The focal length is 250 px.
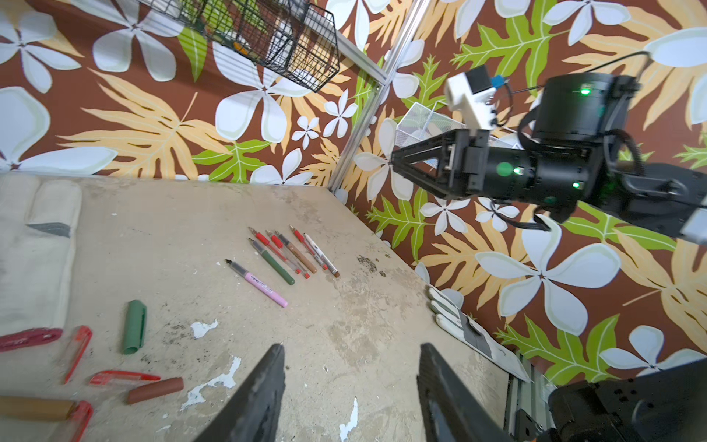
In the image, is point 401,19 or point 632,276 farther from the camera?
point 401,19

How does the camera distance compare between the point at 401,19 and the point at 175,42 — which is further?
the point at 401,19

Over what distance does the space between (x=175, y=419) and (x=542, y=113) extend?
466 millimetres

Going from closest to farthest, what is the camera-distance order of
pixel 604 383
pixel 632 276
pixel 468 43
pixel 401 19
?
pixel 604 383, pixel 632 276, pixel 468 43, pixel 401 19

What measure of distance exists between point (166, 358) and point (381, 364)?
29.1 centimetres

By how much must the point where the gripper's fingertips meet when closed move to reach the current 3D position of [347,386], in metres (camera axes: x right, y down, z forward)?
(-0.007, 0.167, 0.247)

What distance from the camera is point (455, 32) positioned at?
0.681 metres

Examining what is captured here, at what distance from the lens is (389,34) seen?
2.384 ft

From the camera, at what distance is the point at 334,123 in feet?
2.580

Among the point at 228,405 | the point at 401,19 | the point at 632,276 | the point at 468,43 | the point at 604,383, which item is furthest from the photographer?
the point at 401,19

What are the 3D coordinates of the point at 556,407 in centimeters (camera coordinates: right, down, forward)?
(28.9, 25.1, 35.0)

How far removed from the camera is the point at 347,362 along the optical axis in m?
0.373

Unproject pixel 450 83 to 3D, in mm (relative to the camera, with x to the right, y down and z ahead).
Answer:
(119, -152, 298)

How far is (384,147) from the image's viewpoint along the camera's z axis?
834 millimetres

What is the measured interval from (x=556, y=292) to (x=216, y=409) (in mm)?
702

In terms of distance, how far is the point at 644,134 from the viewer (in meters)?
0.482

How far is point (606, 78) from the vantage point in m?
0.226

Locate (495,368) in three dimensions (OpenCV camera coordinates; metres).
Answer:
(0.317, 0.308, 0.545)

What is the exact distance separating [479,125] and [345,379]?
0.353m

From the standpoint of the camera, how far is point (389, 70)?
30.94 inches

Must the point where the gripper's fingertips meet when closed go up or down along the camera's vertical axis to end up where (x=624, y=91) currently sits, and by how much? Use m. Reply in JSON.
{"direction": "up", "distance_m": 0.161}

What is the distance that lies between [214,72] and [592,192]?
61.0 centimetres

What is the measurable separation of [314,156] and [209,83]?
1.205 feet

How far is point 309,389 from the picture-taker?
1.032 feet

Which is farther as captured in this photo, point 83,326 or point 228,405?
point 83,326

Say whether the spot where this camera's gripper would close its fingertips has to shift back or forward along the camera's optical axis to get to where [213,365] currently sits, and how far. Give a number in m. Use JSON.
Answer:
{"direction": "forward", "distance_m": 0.187}

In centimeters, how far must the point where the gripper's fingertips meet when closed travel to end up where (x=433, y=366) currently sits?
3.1
